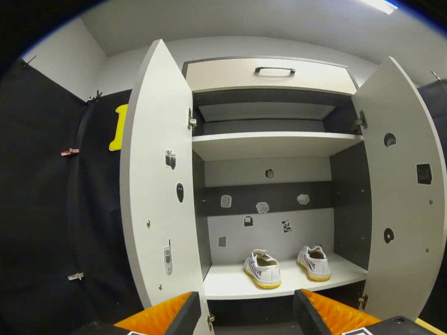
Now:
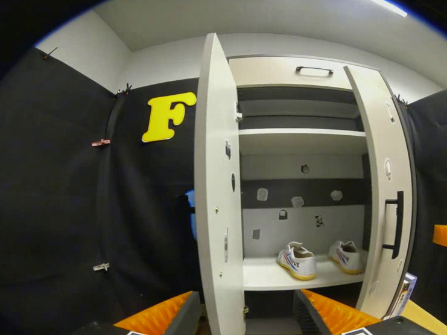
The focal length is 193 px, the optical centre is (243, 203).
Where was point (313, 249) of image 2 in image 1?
[279, 256]
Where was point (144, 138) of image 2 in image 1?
[111, 147]
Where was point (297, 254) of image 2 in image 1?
[261, 262]
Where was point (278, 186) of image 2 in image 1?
[242, 192]
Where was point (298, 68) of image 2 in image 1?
[258, 69]
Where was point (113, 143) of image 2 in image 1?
[81, 153]
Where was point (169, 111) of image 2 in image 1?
hidden
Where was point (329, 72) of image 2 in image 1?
[290, 71]
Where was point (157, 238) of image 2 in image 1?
hidden
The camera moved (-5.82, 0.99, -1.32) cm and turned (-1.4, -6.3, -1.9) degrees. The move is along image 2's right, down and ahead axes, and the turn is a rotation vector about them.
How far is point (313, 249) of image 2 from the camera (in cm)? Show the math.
In image 1: (279, 256)
Lens distortion: too large to triangulate
Estimated depth ≈ 71.7 cm
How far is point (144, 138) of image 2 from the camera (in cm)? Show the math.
In image 1: (111, 147)
Lens distortion: too large to triangulate
Estimated depth ≈ 86.6 cm
